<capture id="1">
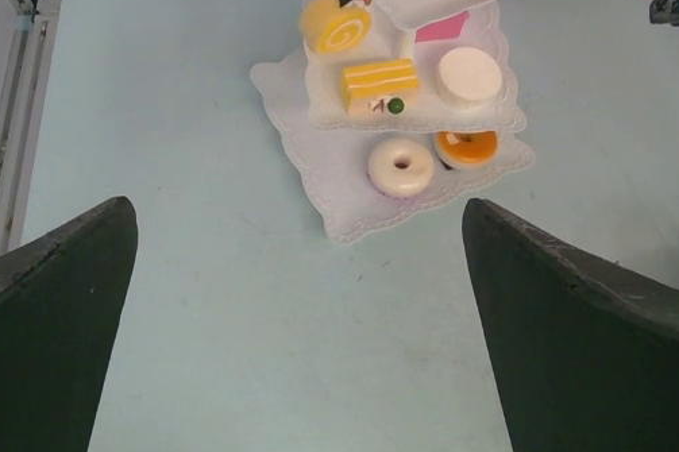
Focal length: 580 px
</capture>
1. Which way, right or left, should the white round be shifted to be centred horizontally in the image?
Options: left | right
left
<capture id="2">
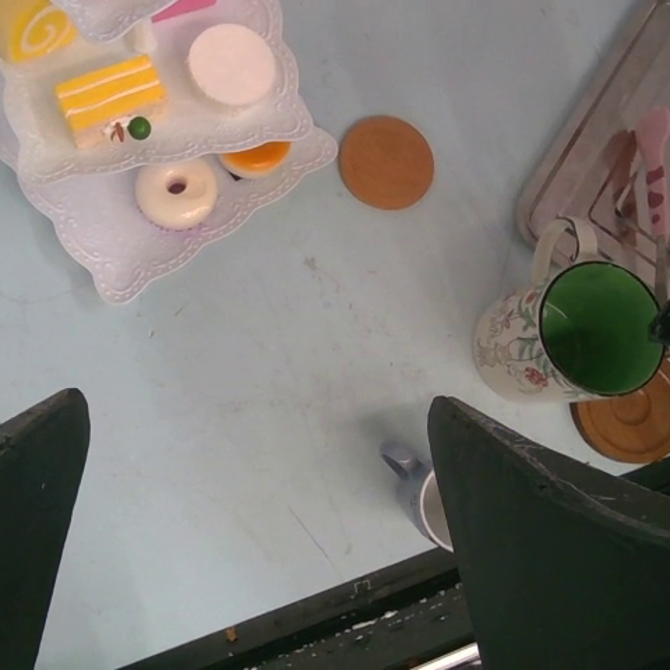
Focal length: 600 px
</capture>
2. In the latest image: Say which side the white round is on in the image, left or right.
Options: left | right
left
